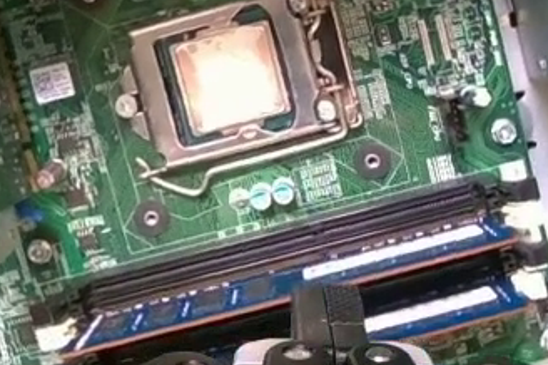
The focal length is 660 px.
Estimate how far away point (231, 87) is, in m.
0.210
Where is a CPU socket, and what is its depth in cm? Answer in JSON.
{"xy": [244, 82], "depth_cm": 21.0}
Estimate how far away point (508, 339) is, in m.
0.221
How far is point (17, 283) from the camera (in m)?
0.221
